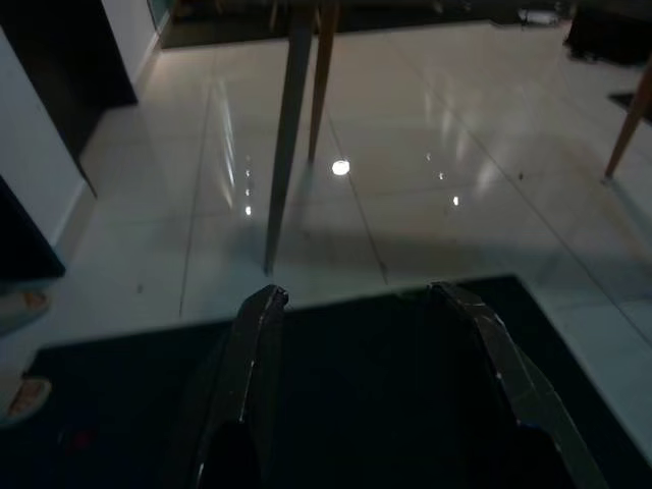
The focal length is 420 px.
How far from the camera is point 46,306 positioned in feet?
3.57

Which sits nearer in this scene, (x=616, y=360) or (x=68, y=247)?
(x=616, y=360)

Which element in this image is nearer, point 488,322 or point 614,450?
point 488,322

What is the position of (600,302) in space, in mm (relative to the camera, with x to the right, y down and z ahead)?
(688, 146, 1065)

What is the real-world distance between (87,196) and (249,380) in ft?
4.84

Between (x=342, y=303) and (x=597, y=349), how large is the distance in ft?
1.99

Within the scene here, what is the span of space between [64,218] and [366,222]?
0.88 m

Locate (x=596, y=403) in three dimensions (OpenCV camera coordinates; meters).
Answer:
(0.565, 0.338, 0.888)

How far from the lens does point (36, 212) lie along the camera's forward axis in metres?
1.09

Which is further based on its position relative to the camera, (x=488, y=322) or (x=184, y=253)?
(x=184, y=253)

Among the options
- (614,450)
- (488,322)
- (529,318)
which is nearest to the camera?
(488,322)

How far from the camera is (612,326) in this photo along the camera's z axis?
1016mm

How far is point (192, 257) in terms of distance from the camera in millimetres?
1200

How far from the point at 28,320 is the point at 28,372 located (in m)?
0.16

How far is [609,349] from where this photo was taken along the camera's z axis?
973 millimetres

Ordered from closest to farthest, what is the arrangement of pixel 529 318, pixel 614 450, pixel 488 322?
pixel 488 322, pixel 614 450, pixel 529 318

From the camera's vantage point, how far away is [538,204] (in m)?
1.34

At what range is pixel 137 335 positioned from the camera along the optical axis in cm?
101.8

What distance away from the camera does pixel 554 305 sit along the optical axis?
1062 millimetres

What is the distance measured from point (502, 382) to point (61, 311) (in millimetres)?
1241

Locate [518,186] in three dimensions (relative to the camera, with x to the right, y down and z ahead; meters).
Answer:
(0.631, -0.193, 1.406)

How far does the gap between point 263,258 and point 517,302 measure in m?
0.69

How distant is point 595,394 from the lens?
900 mm
